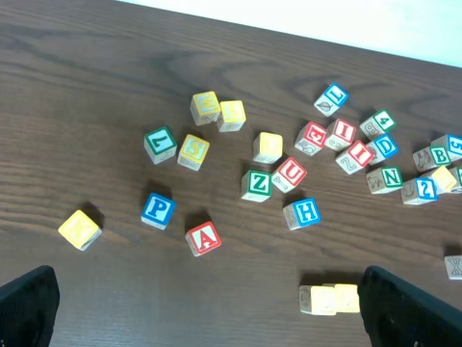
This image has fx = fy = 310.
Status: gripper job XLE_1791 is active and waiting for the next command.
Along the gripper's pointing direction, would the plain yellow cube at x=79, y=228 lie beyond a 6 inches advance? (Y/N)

Y

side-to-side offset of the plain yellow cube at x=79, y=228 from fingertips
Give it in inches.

left: 5.2

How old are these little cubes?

The photo can't tell me how old the cubes are.

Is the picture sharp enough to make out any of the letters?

Yes, it's a bit soft, but some letters can still be read.

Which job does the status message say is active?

The active job is XLE_1791.

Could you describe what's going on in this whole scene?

Many small letter blocks with red, blue, green and yellow faces are scattered over a dark wood-grain surface, with a denser cluster toward the right. Two black gripper fingers reach in from the lower left and lower right corners. A bright, pale area runs along the top edge.

